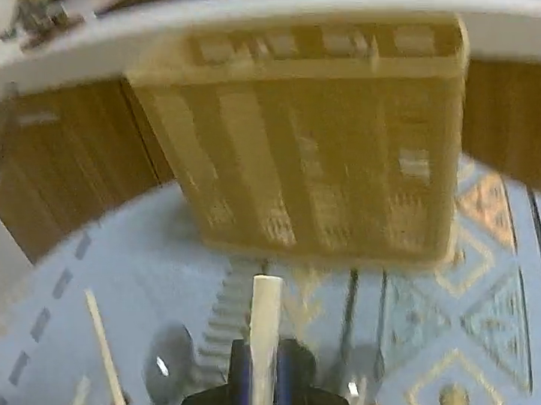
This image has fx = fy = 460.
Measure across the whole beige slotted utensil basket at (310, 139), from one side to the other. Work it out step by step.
Real span ≈ 16.4 cm
Edges: (293, 260), (299, 17)
Span in pixels = √((299 - 293)² + (260 - 17)²) = 243 px
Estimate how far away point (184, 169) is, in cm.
30.6
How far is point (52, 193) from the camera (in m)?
0.68
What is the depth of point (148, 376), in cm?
28.1
